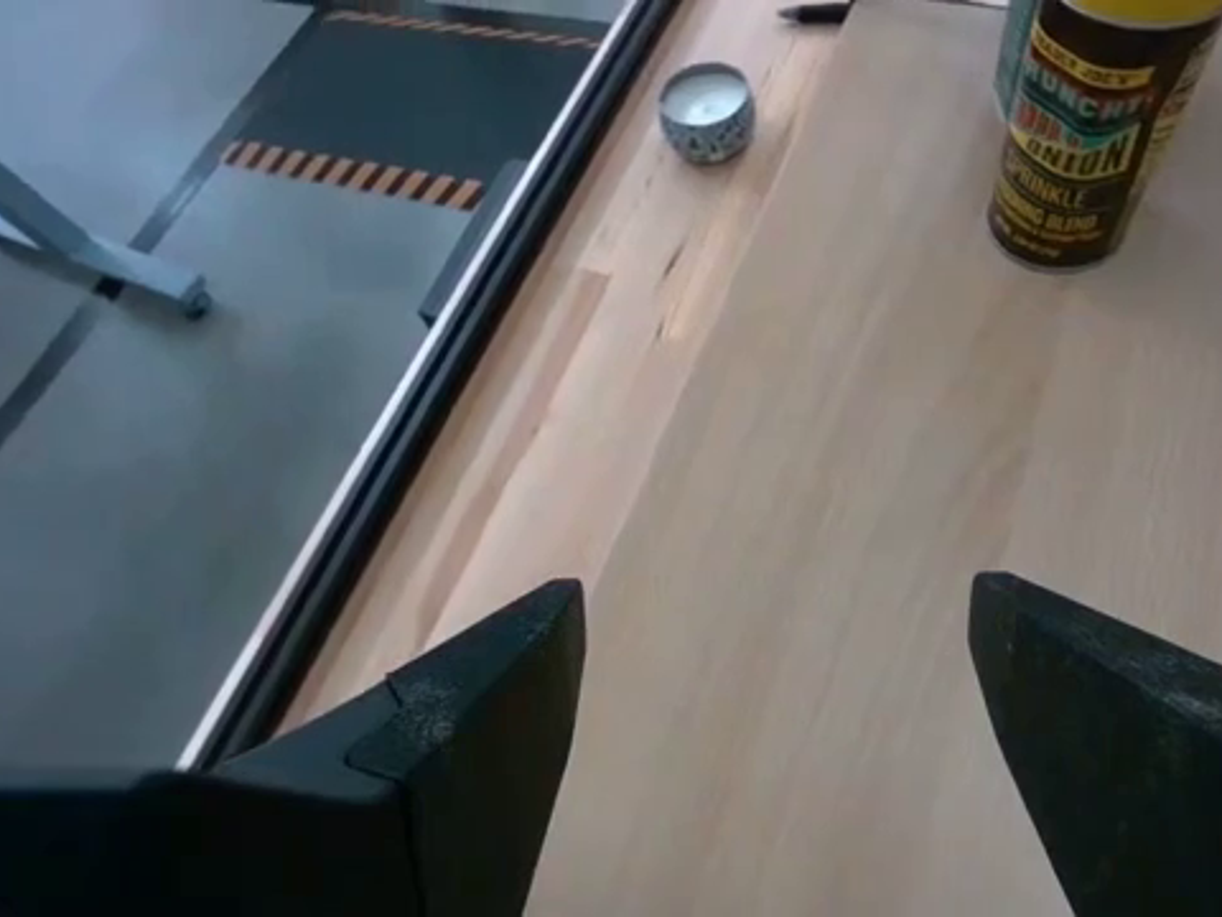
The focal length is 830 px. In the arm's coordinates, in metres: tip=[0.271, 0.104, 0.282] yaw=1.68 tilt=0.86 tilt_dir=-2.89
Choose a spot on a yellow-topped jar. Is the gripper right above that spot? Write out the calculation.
Yellow-topped jar: at (1093, 126)
Where the gripper would land: (817, 770)
Error right in the picture ≈ 0.095 m
Error up in the picture ≈ 0.165 m
Picture right, in the arm's axes = (cos(yaw), sin(yaw)) = (cos(1.68), sin(1.68)) = (-0.109, 0.994)
Picture up, in the arm's axes = (-sin(yaw), cos(yaw)) = (-0.994, -0.109)
Move = error right × picture right + error up × picture up = 0.095 × (-0.109, 0.994) + 0.165 × (-0.994, -0.109) = (-0.174, 0.076) m
Goal = tip + move = (0.271, 0.104) + (-0.174, 0.076) = (0.097, 0.180) m
Length of the move = √((-0.174)² + 0.076²) = 0.190 m
Lined up (within 0.02 m)? 0.190 ≥ 0.02, so no
